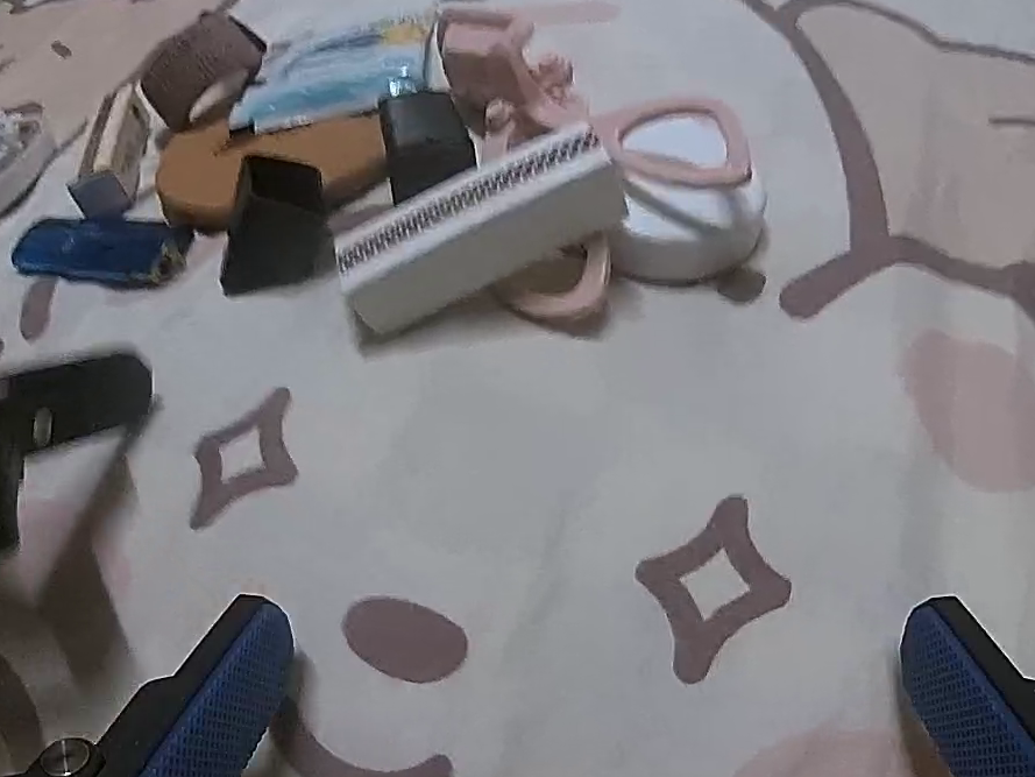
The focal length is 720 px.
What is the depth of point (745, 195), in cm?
17.2
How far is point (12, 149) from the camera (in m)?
0.212
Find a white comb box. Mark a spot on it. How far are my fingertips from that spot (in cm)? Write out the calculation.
Where the fingertips would meet: at (607, 595), depth ≈ 12.9 cm
White comb box: at (552, 191), depth ≈ 14.7 cm
Ahead = object depth − fingertip depth = 14.7 − 12.9 = 1.8 cm
Right of the fingertips ≈ -1.1 cm
Down from the fingertips ≈ -7.9 cm
Total distance = √(ahead² + right² + down²) = √(1.8² + (-1.1)² + (-7.9)²) = 8.2 cm
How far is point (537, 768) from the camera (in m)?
0.105
